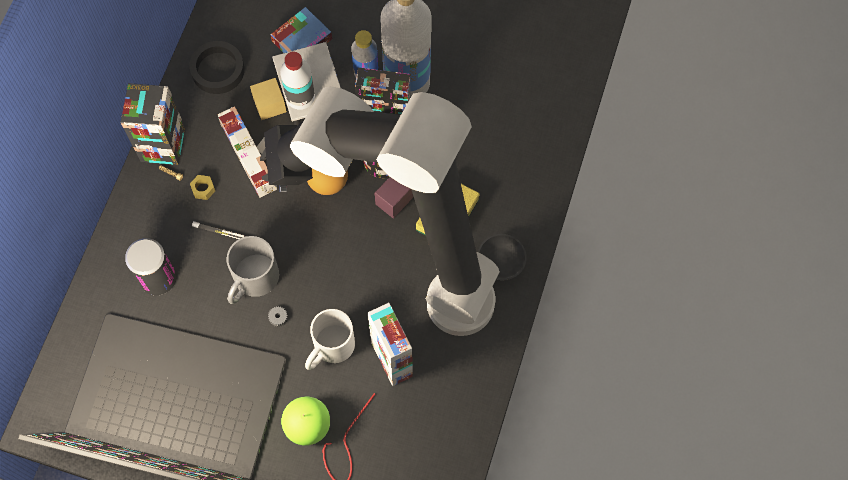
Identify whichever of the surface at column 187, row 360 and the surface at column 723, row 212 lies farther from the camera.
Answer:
the surface at column 723, row 212
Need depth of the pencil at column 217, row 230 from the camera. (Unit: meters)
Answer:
2.22 metres
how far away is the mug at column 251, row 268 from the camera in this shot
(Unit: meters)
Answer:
2.20 metres
